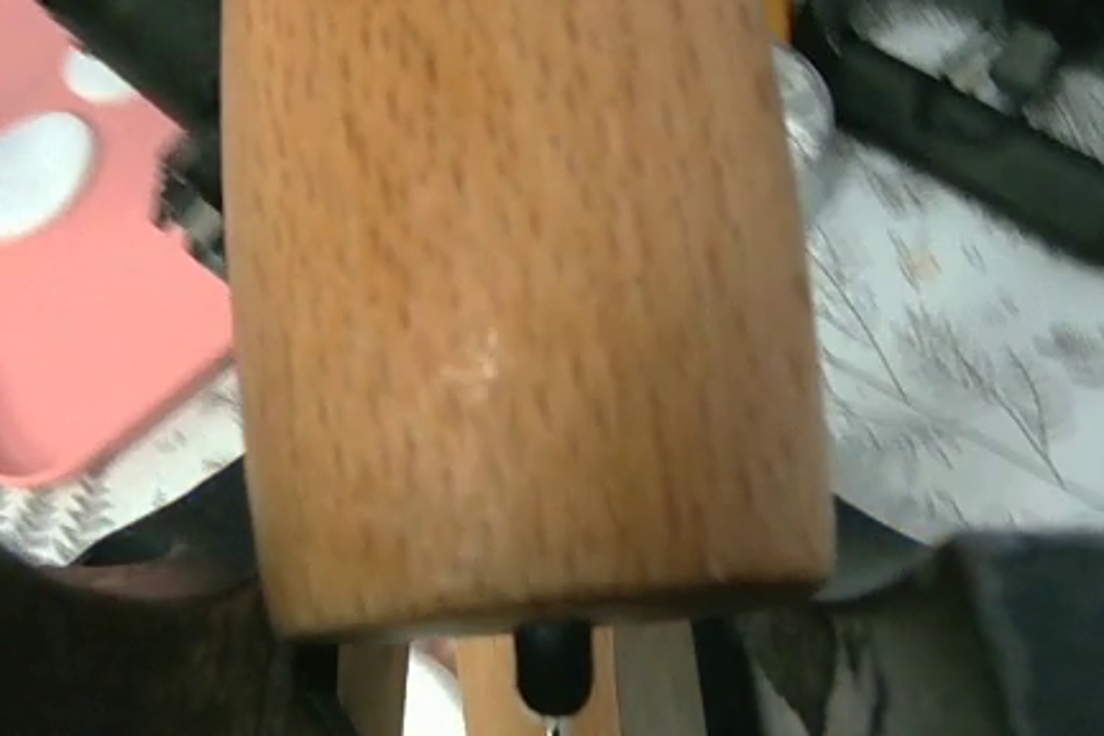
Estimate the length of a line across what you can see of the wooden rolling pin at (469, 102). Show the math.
True span ≈ 3.3 cm
Edge pixels: (224, 123), (772, 77)
Span in pixels = sqrt((772 - 224)^2 + (123 - 77)^2) = 550 px
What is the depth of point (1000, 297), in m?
0.310
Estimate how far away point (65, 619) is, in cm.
4.1
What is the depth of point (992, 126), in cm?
31.4
